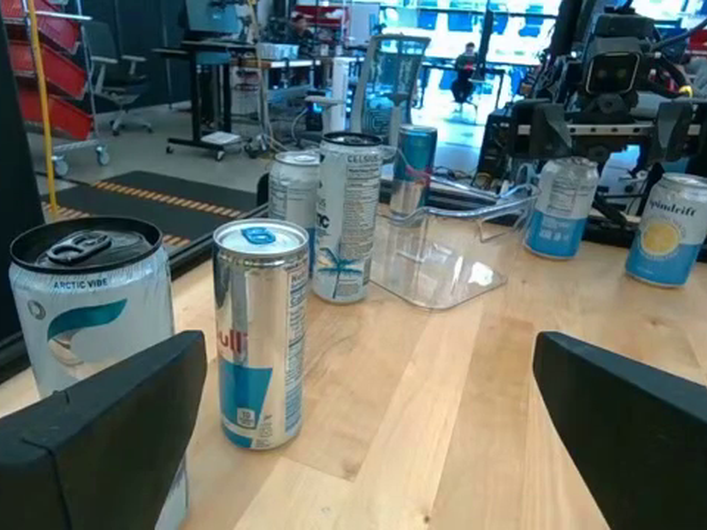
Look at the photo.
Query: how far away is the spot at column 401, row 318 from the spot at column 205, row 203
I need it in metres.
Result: It's about 2.838 m.
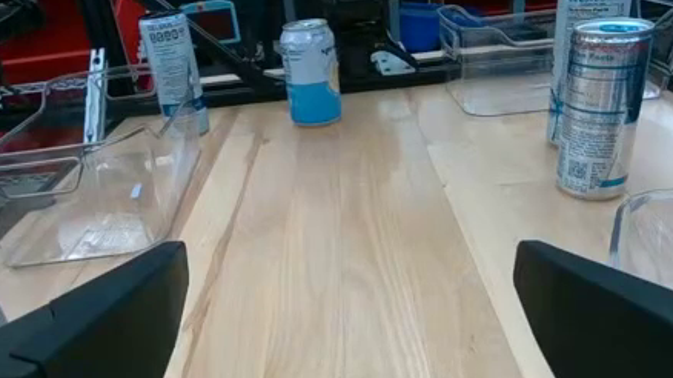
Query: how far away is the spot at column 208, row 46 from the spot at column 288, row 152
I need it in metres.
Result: It's about 0.256 m.
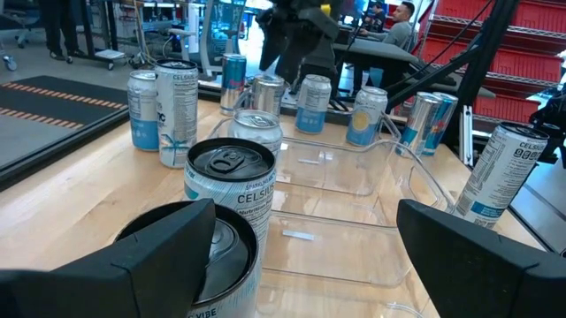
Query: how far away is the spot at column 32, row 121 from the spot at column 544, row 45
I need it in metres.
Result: It's about 4.068 m.
